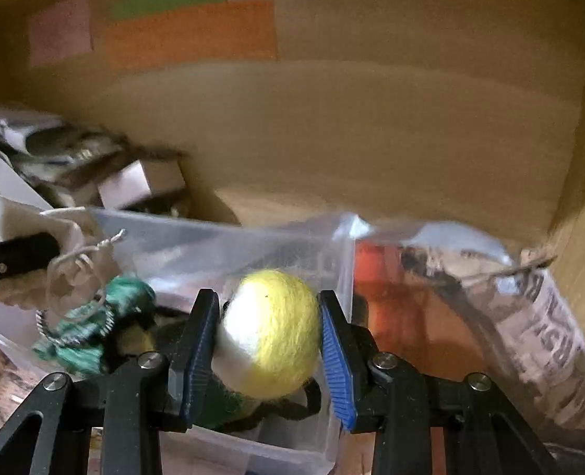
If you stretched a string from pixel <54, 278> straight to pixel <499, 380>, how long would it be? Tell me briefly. About 309 mm.
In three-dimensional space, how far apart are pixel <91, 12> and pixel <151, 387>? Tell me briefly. Looks like 409 mm.
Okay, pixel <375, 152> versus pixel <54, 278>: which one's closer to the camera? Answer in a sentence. Pixel <54, 278> is closer to the camera.
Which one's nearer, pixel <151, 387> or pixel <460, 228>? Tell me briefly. Pixel <151, 387>, I think.
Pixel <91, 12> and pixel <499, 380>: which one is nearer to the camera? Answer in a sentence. Pixel <499, 380> sits closer.
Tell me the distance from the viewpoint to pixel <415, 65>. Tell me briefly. 237 mm from the camera.
